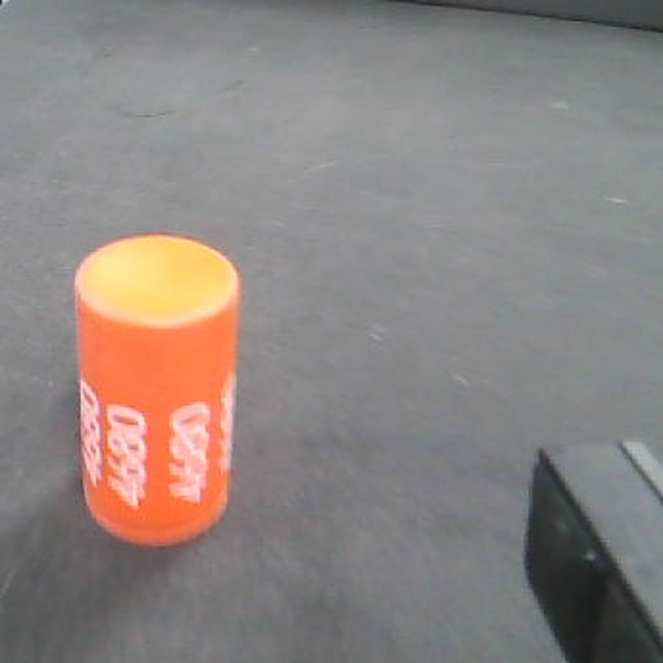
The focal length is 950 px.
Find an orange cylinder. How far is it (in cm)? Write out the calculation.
Position in the image: (158, 298)
Edges: (157, 235), (157, 544)
Size in the image = 544 − 235 = 309 px
True size ≈ 9.4 cm
Distance = focal length × true size / size in the image = 950 × 9.4 / 309 = 28.9 cm
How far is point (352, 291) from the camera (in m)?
0.413
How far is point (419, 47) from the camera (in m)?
0.690
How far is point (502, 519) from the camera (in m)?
0.314
